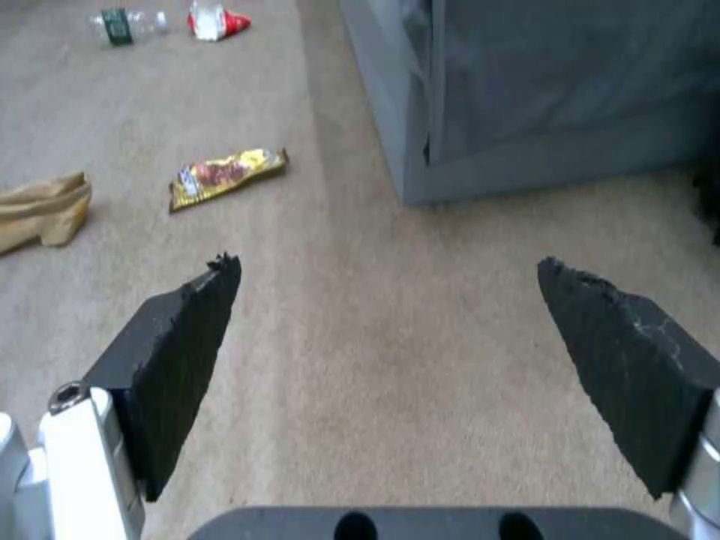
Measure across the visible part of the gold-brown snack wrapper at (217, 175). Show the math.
Physical size ≈ 19.8 cm
Edge pixels: (170, 191), (286, 154)
Size in pixels = √((286 − 170)² + (191 − 154)²) = 122 px
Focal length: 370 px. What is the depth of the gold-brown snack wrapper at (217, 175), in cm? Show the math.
Distance = focal length × physical size ÷ size in pixels = 370 × 19.8 ÷ 122 = 60.0 cm
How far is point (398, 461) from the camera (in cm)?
37.6
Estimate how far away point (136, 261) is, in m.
0.539
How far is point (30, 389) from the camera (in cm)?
42.9
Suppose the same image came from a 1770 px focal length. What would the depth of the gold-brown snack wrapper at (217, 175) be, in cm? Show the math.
Distance = focal length × physical size ÷ size in pixels = 1770 × 19.8 ÷ 122 = 287.3 cm
